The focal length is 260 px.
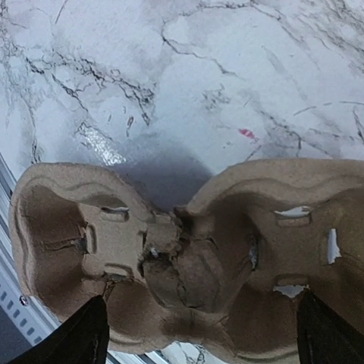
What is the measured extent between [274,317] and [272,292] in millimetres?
19

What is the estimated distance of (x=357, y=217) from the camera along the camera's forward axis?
10.7cm

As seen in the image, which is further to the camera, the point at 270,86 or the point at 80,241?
the point at 80,241

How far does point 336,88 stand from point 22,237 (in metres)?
0.202

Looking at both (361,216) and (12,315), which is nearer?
(361,216)

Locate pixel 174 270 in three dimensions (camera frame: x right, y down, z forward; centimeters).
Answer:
(-0.3, 3.8, 10.7)

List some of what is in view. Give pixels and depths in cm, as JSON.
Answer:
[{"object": "carrier", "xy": [214, 251], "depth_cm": 11.0}]

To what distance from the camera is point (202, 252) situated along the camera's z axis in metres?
0.108

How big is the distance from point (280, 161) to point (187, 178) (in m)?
0.065

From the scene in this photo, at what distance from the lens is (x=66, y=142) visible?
166 millimetres

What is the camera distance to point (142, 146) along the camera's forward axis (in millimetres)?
153

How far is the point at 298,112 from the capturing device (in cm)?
13.1

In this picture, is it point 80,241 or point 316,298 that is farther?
point 80,241

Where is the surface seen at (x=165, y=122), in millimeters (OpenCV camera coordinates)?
(-10, -34, 149)

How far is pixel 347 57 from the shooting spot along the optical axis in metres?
0.121

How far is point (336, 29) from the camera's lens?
0.121 m

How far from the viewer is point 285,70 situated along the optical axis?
131mm

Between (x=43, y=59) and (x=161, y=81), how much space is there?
0.104m
